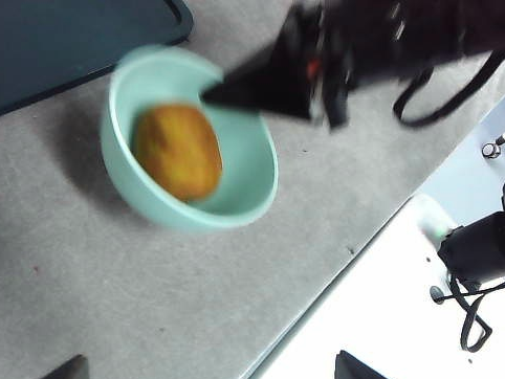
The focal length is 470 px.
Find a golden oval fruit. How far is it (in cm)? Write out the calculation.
Position in the image: (176, 151)
Opposite edges: (149, 107), (210, 193)
Span in pixels = sqrt((210 - 149)**2 + (193 - 107)**2) = 105 px
Real span ~ 7.3 cm
Depth = focal length * real span / span in pixels = 470 * 7.3 / 105 = 32.7 cm
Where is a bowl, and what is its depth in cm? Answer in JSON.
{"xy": [236, 204], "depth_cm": 35.0}
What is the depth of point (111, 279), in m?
0.328
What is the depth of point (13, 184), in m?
0.319
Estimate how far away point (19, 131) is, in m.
0.334
